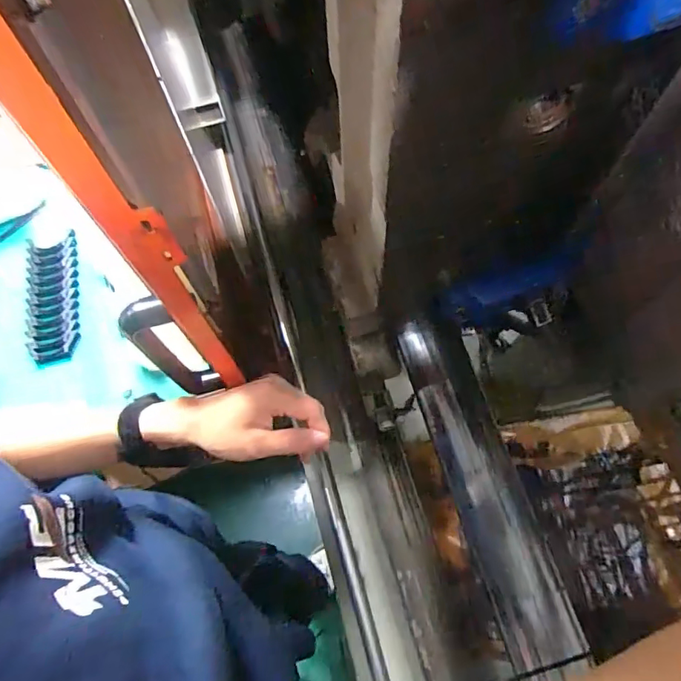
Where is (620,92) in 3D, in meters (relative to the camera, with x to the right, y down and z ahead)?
(0.175, -0.155, 0.317)

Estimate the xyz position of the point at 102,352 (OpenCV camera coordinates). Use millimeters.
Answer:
(-418, 21, 891)

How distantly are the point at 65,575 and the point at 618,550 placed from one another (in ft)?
4.28

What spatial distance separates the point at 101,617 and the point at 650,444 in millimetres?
1390

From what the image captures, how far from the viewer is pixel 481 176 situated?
15.71 inches

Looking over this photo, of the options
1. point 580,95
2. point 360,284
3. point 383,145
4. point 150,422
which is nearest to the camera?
point 580,95

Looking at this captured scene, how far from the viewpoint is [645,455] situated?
1295 mm

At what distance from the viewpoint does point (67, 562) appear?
312mm

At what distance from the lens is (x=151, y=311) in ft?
1.32

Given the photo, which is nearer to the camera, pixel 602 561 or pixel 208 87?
pixel 208 87

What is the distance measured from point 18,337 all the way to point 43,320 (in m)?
0.05

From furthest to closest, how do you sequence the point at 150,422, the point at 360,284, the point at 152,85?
1. the point at 152,85
2. the point at 360,284
3. the point at 150,422

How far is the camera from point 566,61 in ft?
0.99

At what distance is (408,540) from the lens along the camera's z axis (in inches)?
22.02

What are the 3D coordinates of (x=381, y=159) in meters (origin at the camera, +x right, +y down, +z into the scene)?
(0.032, -0.140, 0.391)

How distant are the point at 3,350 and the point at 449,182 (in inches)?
33.27

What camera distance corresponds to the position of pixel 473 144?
37.1cm

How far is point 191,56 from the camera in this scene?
50.1 cm

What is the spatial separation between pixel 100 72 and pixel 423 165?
0.52 metres

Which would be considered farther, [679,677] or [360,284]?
[360,284]

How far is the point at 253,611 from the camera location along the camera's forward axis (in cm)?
44.5

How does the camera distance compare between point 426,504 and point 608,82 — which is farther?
point 426,504

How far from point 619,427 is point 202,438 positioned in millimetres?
1236
